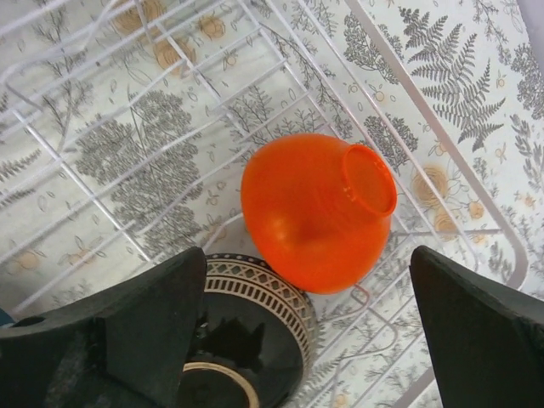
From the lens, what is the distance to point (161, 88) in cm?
29.4

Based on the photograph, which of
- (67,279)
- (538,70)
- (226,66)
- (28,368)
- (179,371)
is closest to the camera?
(28,368)

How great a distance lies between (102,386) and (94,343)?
0.010 m

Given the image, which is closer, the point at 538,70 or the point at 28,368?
the point at 28,368

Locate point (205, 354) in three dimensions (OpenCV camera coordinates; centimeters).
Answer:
(-3.4, 7.7, 19.0)

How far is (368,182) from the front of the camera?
0.214m

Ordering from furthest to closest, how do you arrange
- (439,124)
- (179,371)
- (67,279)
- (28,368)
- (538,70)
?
(538,70) > (439,124) > (67,279) > (179,371) > (28,368)

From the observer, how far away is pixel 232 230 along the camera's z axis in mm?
302

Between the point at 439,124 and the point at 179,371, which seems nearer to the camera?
the point at 179,371

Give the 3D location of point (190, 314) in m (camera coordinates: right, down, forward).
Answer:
(-0.028, 0.039, 0.133)

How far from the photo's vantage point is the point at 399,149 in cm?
33.3

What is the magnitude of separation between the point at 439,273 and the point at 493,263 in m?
0.298

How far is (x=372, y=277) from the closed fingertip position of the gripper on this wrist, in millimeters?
198

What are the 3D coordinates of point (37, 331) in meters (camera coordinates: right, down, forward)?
(-0.041, 0.023, 0.069)

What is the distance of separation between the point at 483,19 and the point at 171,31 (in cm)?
30.5

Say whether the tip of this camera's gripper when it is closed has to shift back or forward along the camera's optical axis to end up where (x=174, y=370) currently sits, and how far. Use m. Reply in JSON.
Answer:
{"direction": "back", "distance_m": 0.031}

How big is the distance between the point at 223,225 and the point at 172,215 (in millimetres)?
40

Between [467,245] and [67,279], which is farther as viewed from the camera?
[467,245]

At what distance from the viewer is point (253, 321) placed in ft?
0.651

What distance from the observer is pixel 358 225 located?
0.678 feet

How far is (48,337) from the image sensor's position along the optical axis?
0.213 ft

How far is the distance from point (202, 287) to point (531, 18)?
43.5 centimetres

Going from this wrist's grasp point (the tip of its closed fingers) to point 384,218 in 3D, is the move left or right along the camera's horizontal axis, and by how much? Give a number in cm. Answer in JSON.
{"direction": "right", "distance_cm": 5.3}

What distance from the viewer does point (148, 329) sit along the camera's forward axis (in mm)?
100

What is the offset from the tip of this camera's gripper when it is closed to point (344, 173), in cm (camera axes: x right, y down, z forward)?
(2.6, -3.7, 5.1)

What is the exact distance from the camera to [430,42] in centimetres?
34.2

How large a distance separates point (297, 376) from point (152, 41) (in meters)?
0.262
